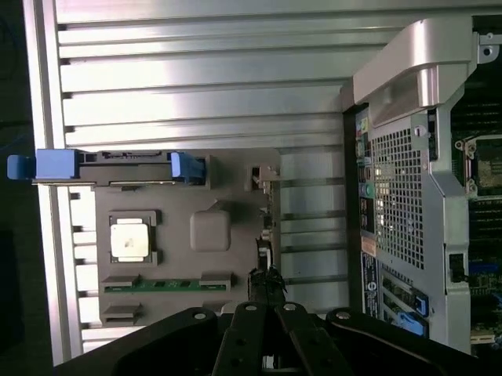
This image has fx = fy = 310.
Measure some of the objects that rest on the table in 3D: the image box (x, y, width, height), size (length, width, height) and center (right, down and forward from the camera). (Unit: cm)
1. silver computer case: [340, 16, 158, 336], [22.6, 5.7, 16.7], [13.8, 0.0, 28.7] cm

